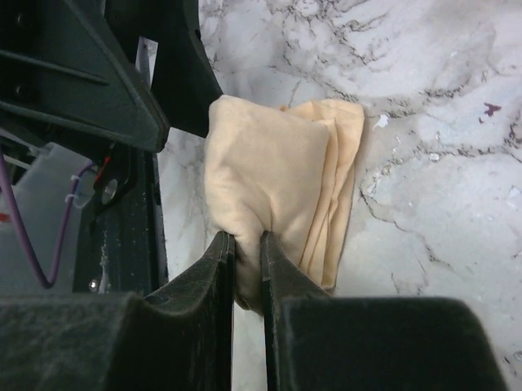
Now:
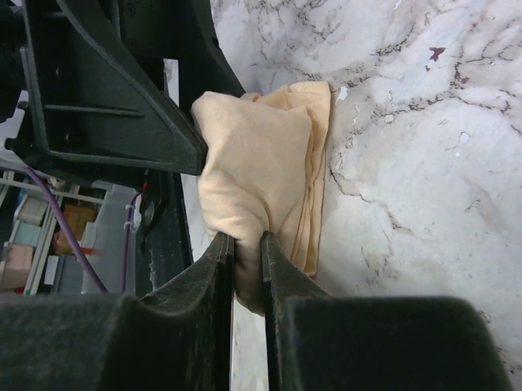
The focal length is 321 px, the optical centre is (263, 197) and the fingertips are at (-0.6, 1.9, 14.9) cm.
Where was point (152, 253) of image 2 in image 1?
[105, 235]
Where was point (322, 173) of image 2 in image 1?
[350, 192]
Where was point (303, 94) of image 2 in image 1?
[336, 110]
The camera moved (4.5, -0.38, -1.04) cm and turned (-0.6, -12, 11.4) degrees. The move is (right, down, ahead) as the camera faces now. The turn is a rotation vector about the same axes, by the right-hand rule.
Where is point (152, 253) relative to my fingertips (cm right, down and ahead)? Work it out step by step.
In image 1: (105, 235)
Lens distortion: small
With the camera's turn undone = (105, 235) rotated by (0.6, 12, -11.4) degrees = (191, 251)
Shift in x = 191 - 152 = 39 px
Pixels from centre = 191 - 263 = -72 px
Depth = (focal length * move right - pixels from centre * move ahead) / shift = (321 * 4.5 - (-72) * (-1.04)) / 39 = (1444.5 - 74.88) / 39 = 1369.62 / 39 = 35.1 cm
Right of the camera ≈ -12.3 cm
Down from the camera ≈ 6.2 cm
Offset = (right, down, depth) - fingertips = (-12.3, 6.2, 35.1) - (-0.6, 1.9, 14.9) = (-11.7, 4.3, 20.2) cm
Is that point where the fingertips would close? no
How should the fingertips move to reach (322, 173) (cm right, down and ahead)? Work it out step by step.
In image 1: (350, 192)
Lens distortion: small
With the camera's turn undone = (350, 192) rotated by (0.6, 12, -11.4) degrees = (424, 162)
Shift in x = 424 - 322 = 102 px
Pixels from centre = 424 - 263 = 161 px
Depth = (focal length * move right - pixels from centre * move ahead) / shift = (321 * 4.5 - 161 * (-1.04)) / 102 = (1444.5 - (-167.44)) / 102 = 1611.94 / 102 = 15.8 cm
Right of the camera = (x - centre x) * depth / focal length = (322 - 263) * 15.8 / 321 = 2.9 cm
Down from the camera = (y - centre y) * depth / focal length = (173 - 197) * 15.8 / 321 = -1.2 cm
Offset = (right, down, depth) - fingertips = (2.9, -1.2, 15.8) - (-0.6, 1.9, 14.9) = (3.5, -3.1, 0.9) cm
Is that point where the fingertips would close? no
